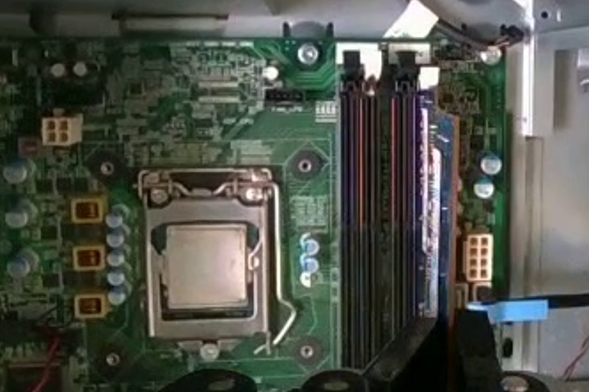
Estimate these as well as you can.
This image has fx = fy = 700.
**Question:** Hey, how wide's the CPU socket at (210,219)? Answer in cm.
**Answer:** 4.9 centimetres

**Question:** Compute the depth of the CPU socket at (210,219) in camera coordinates. Answer in cm.
**Answer:** It's about 26.9 centimetres away.

